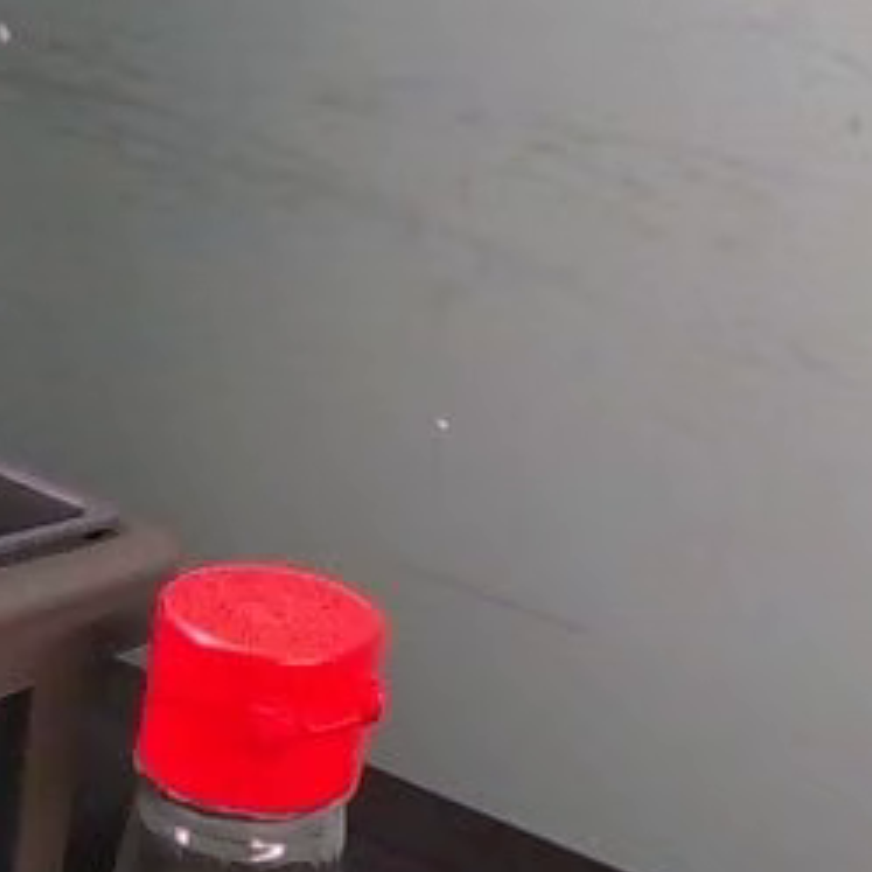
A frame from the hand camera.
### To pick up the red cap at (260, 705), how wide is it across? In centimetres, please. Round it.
3 centimetres

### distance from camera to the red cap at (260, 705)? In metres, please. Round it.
0.17 metres

